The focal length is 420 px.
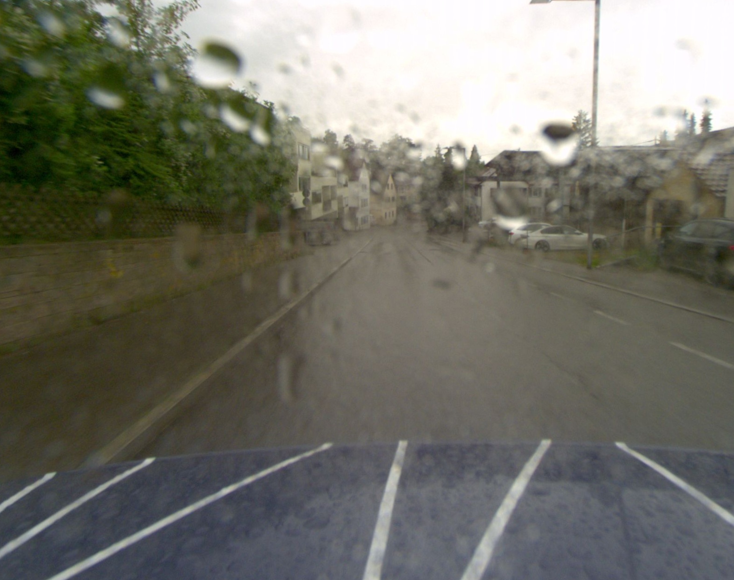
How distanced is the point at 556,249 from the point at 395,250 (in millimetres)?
9666

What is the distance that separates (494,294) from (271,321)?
5.05 meters

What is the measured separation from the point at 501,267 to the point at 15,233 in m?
13.1

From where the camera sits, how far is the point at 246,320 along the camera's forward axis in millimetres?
7542

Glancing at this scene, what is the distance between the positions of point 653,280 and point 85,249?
12193 mm

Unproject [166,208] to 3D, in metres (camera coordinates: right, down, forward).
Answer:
(-4.48, -1.89, 9.87)

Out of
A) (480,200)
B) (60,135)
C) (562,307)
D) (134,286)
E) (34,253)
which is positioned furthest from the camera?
(480,200)

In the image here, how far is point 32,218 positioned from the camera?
18.0 feet

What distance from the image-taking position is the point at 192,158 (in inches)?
411

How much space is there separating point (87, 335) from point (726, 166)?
58.0 feet

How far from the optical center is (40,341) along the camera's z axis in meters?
5.61

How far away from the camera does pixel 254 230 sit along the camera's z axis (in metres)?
14.2

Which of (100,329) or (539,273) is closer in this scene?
(100,329)

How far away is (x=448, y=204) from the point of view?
201 ft

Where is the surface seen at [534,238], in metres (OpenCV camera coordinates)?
(8.71, -2.63, 20.98)

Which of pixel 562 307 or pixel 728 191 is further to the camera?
pixel 728 191

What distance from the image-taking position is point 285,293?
1019 centimetres

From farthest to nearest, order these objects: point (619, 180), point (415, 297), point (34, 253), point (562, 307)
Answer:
point (619, 180)
point (415, 297)
point (562, 307)
point (34, 253)

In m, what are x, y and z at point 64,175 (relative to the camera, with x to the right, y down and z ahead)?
(-4.58, -1.78, 6.73)

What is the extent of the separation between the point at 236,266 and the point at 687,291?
36.1 feet

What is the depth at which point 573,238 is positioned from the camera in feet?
67.1

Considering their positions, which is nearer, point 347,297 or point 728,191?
point 347,297

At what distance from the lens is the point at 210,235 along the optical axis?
1064 cm
